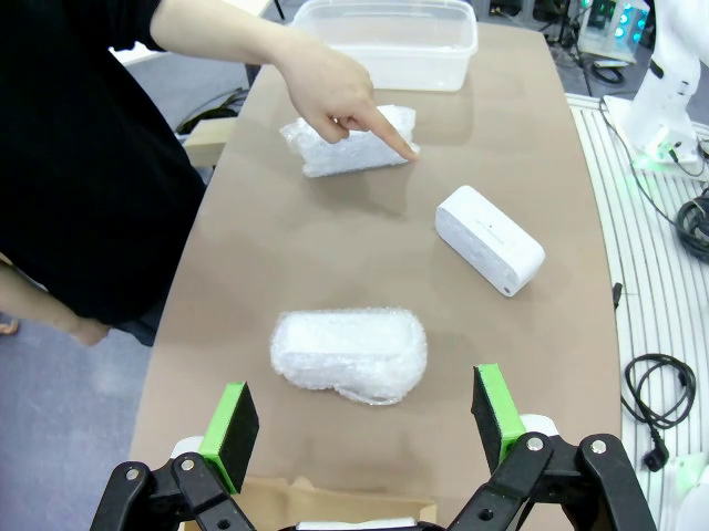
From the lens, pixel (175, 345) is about 48.5 cm away.
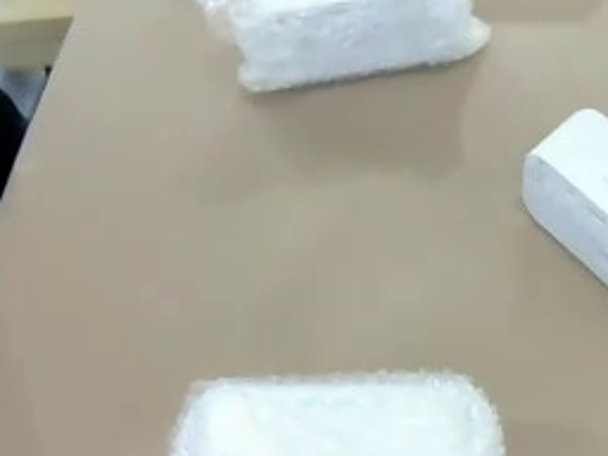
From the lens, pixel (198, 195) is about 56.2 cm away.
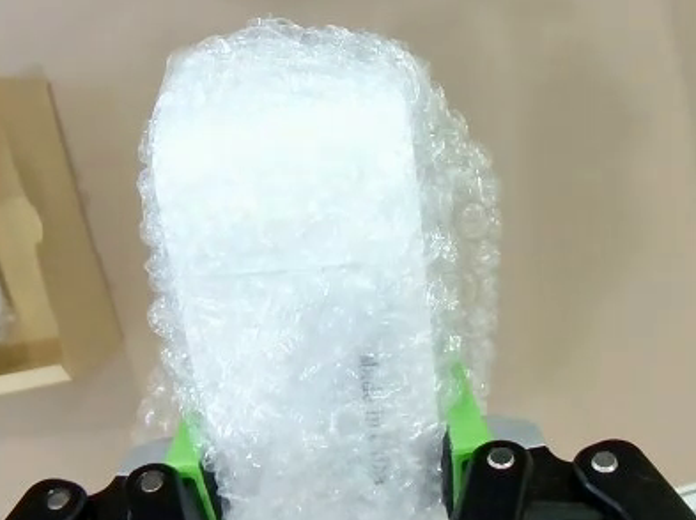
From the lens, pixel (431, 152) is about 11.5 cm away.
